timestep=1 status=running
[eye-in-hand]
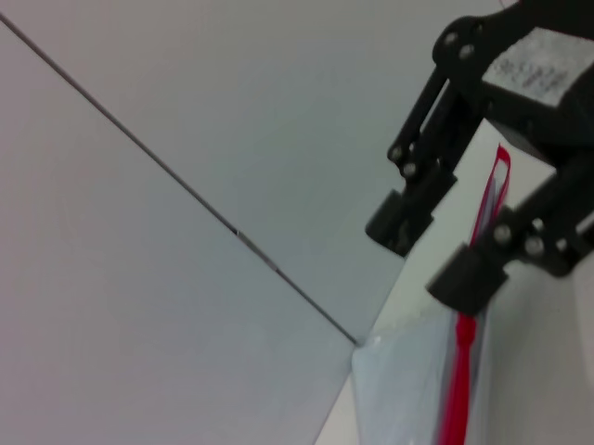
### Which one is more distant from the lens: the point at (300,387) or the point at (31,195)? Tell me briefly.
the point at (300,387)

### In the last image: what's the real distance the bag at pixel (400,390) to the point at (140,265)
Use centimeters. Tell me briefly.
Just about 21.1 centimeters.

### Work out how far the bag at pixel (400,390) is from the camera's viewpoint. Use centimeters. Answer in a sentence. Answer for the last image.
Its depth is about 42.1 centimeters.

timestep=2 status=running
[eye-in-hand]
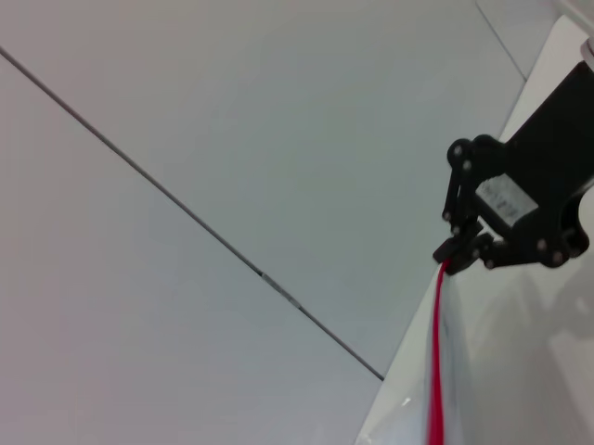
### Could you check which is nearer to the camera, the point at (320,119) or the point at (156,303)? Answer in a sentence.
Pretty sure it's the point at (156,303).

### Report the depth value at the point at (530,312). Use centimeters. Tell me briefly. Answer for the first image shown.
Approximately 39.7 centimeters.

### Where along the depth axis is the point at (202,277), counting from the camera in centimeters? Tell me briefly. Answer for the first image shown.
Roughly 38.3 centimeters.

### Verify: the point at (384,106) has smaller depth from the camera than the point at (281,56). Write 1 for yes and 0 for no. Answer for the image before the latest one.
0

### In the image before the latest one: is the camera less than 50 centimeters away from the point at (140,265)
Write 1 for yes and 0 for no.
1

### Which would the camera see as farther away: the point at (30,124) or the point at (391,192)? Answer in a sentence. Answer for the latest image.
The point at (391,192) is deeper.

